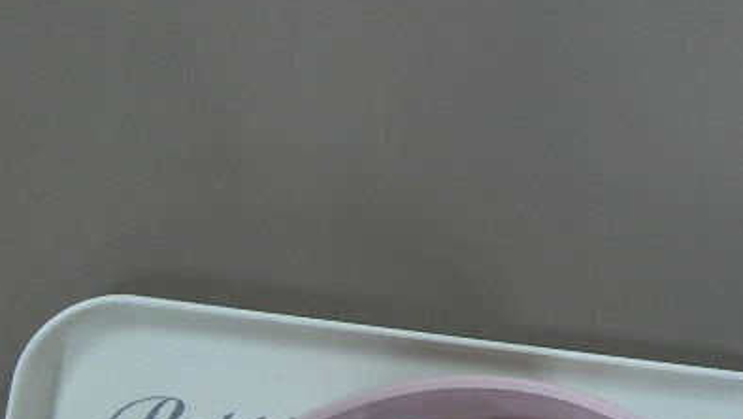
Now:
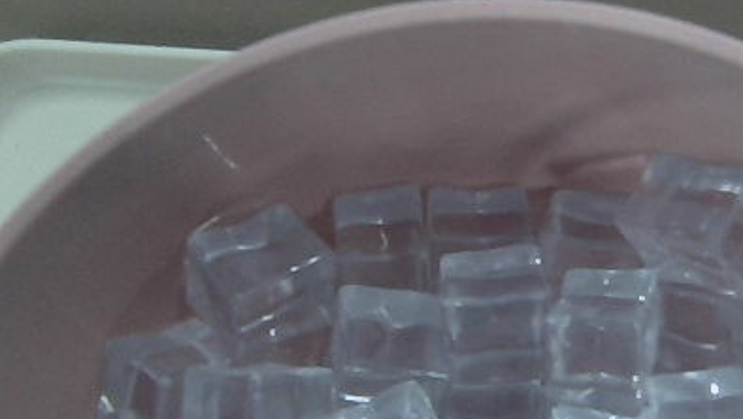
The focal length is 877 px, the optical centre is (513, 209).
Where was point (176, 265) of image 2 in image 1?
out of view
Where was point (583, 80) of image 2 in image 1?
[525, 399]
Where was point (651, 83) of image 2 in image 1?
[564, 407]
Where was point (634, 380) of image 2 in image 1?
out of view
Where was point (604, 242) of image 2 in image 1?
out of view
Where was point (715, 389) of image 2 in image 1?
out of view
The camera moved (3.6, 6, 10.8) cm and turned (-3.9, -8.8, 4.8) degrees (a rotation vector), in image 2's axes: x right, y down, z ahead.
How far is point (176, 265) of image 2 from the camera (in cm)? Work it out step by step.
Same point in image 1: out of view, so can't triangulate
Estimated depth ≈ 17.3 cm
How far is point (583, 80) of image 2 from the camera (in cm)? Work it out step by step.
Same point in image 1: (525, 399)
Lens distortion: small
With the camera's turn undone = (525, 399) rotated by (3.9, 8.8, -4.8) degrees = (674, 332)
Parallax in y = 332 − 80 = 252 px
Pixels from centre = 332 − 209 = 123 px
Depth = (focal length × move down − pixels from centre × move ahead) ÷ parallax = (877 × 6 − 123 × 10.8) ÷ 252 = (5262 − 1328.4) ÷ 252 = 3933.6 ÷ 252 = 15.6 cm
